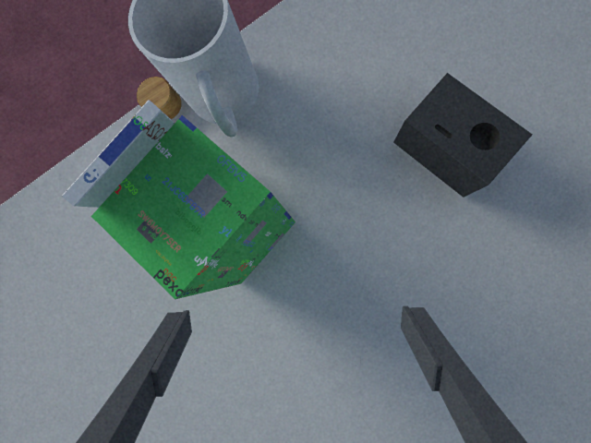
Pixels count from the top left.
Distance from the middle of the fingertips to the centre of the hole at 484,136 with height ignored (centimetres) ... 18.2
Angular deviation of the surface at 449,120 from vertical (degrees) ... 90
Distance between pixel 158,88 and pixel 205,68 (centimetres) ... 10.1
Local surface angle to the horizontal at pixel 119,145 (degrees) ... 12
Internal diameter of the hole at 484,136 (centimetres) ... 2.3
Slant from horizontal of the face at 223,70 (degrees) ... 90
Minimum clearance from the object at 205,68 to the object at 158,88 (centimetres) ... 0.8
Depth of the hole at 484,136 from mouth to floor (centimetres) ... 1.7
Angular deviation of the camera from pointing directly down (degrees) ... 9
